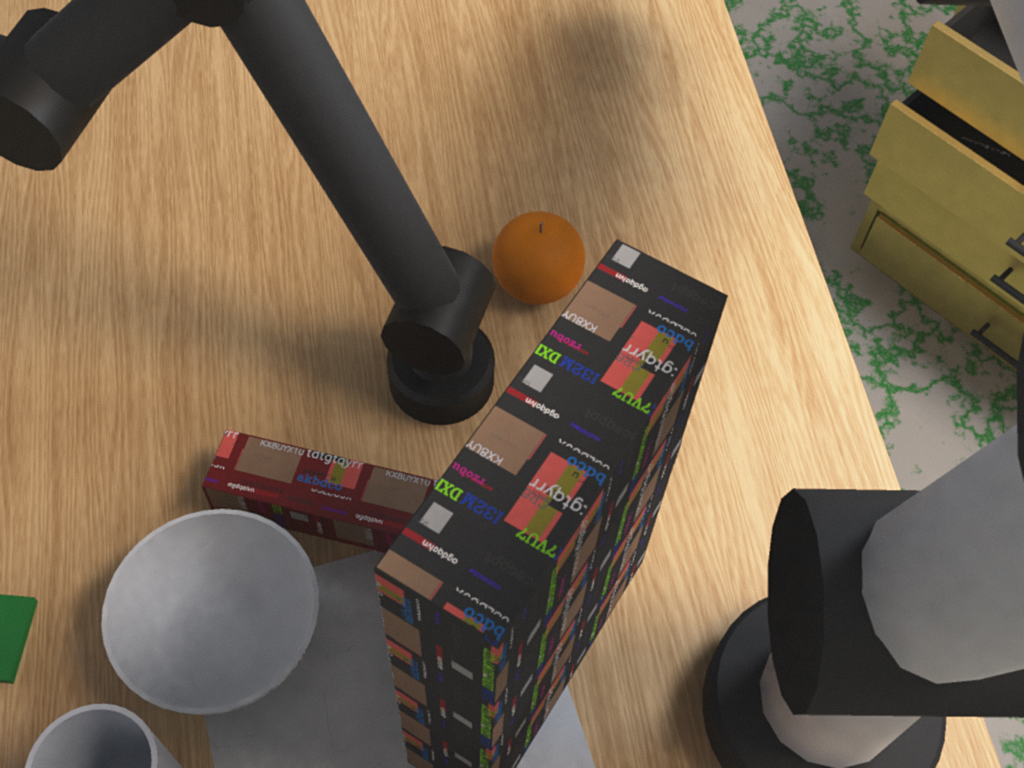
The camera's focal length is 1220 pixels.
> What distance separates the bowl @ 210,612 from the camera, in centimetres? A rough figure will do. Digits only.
78
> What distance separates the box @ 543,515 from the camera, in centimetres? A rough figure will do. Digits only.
49
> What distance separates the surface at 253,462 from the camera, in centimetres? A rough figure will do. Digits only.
80
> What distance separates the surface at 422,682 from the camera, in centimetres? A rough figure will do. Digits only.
57
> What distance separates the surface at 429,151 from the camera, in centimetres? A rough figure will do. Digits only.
99
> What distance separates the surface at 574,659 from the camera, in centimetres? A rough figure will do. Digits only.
73
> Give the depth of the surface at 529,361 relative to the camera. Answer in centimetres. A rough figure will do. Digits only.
52
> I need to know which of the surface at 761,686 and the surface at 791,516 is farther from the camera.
surface at 761,686
